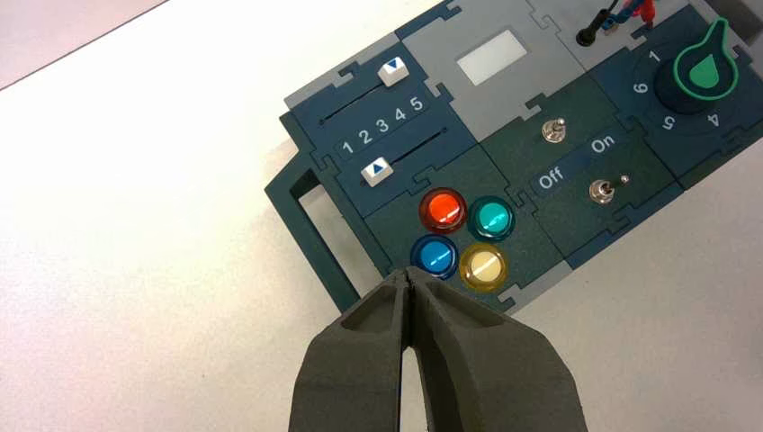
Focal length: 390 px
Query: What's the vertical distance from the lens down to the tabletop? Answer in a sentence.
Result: It's 0.358 metres up.
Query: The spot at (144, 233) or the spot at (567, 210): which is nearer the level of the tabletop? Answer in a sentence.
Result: The spot at (144, 233) is lower.
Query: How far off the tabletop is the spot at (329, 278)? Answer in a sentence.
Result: It's 0.086 metres up.
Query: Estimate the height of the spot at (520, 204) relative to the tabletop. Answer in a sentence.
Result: It's 0.087 metres up.
